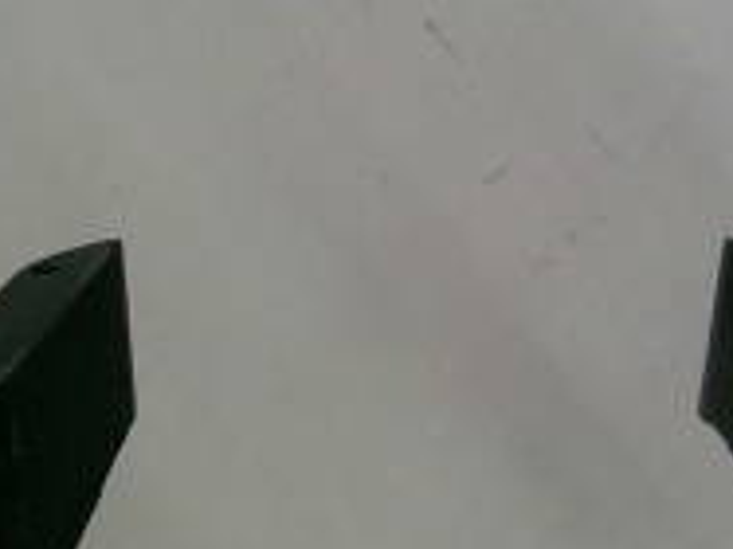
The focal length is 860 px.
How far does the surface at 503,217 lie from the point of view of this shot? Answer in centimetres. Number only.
23.4
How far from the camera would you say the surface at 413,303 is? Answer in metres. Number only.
0.235
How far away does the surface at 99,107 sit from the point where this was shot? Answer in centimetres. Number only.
23.6
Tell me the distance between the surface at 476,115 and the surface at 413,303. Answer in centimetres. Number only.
5.5
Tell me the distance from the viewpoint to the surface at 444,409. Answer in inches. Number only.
9.2
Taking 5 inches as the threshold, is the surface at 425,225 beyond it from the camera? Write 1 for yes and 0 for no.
1
